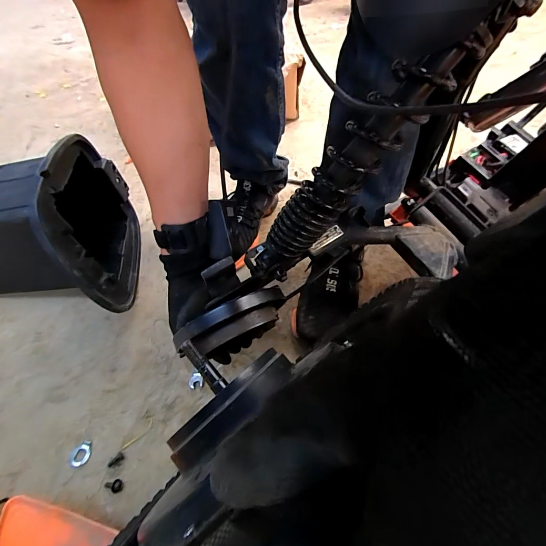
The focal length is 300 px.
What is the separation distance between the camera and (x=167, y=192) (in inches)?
12.98

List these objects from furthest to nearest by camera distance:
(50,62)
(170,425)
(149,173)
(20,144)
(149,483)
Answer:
1. (50,62)
2. (20,144)
3. (170,425)
4. (149,483)
5. (149,173)

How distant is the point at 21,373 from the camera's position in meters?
0.488

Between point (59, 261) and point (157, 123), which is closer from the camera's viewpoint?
point (157, 123)

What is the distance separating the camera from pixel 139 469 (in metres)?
0.405

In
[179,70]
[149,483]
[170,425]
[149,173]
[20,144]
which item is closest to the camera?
[179,70]

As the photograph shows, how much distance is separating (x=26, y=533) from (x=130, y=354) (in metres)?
0.233

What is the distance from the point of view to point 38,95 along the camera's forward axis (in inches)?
50.91

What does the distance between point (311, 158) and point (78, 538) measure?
1.118 meters

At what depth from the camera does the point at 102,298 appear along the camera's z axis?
462mm

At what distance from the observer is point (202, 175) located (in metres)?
0.342

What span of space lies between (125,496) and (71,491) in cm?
7.5

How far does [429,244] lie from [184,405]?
0.422 m

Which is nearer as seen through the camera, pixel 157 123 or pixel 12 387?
pixel 157 123

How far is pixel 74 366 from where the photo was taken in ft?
1.626

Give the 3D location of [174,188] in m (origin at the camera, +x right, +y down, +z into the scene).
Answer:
(-0.107, -0.092, 0.329)

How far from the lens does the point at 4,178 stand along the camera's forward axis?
517mm

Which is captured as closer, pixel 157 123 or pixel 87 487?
pixel 157 123

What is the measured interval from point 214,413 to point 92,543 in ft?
0.974

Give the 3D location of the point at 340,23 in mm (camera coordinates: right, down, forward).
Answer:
(407, -1501, 1819)

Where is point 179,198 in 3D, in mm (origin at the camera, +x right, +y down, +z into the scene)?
(-105, -83, 336)

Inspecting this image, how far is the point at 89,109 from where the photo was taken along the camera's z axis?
1.103 m

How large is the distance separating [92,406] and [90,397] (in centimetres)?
1.5
